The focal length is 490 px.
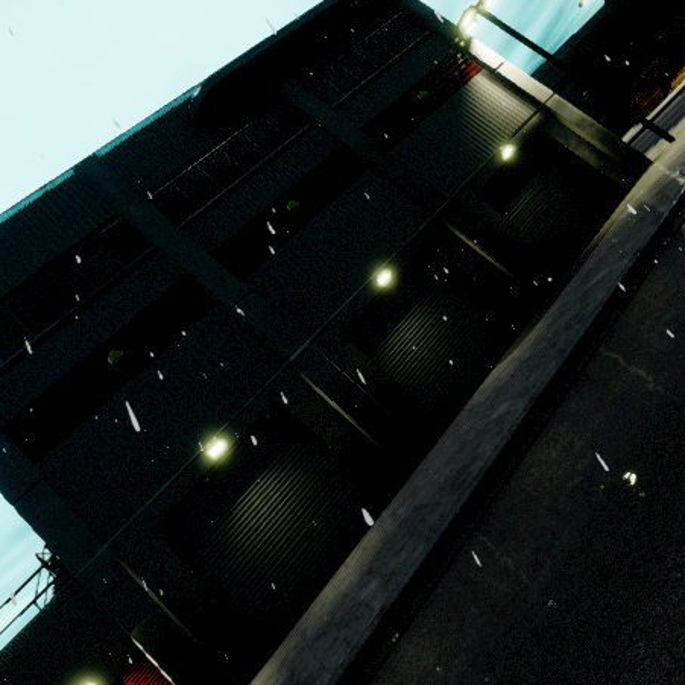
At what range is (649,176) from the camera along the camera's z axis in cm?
1943

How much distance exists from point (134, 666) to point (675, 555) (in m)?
12.1

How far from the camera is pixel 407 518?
1123 cm

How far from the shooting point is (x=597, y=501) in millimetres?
6183

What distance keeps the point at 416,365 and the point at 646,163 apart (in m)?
13.6

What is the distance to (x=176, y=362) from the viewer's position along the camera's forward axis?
46.9ft

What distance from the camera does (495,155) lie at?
66.1ft

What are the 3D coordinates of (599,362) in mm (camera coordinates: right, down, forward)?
(4771, 382, 9763)

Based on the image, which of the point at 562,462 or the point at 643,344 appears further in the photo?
the point at 643,344

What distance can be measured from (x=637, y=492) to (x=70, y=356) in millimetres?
13877

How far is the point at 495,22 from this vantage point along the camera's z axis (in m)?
21.8

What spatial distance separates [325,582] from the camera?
13314 mm

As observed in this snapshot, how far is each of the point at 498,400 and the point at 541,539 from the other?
6.30 meters

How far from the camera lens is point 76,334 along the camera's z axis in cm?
1393

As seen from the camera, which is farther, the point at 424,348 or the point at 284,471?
the point at 424,348

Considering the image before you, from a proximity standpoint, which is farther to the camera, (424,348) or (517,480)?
(424,348)

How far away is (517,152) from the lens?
2105cm

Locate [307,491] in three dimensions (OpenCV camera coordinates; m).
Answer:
(-1.08, 4.35, 14.10)

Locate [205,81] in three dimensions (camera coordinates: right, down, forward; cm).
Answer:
(-494, -932, 1699)

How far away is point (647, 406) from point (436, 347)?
32.3 feet

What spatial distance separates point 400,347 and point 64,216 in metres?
12.0

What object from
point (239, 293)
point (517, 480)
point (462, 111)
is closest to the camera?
point (517, 480)

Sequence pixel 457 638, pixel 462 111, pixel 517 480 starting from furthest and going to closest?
pixel 462 111, pixel 517 480, pixel 457 638
